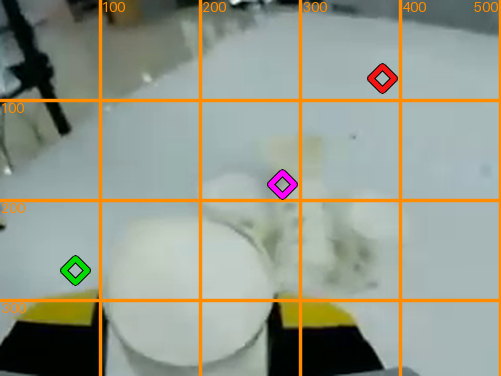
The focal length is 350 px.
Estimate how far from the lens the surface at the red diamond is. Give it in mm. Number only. 625
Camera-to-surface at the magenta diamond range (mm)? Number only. 348
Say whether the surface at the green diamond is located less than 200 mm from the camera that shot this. no
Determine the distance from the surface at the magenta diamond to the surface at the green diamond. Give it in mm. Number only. 259
